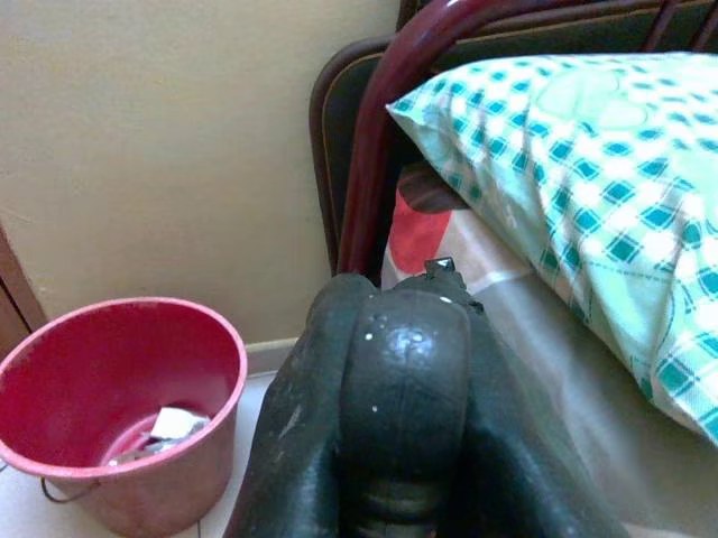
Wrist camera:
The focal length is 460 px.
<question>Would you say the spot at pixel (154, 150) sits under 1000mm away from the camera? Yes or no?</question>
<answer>yes</answer>
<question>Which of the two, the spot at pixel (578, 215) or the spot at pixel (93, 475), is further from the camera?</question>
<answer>the spot at pixel (93, 475)</answer>
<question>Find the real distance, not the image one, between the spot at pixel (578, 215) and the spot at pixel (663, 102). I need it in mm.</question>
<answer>approximately 142mm</answer>
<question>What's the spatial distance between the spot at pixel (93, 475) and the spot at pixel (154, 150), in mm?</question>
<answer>approximately 393mm</answer>
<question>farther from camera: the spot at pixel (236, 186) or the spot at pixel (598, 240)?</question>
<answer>the spot at pixel (236, 186)</answer>
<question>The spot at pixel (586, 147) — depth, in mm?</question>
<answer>approximately 325mm</answer>
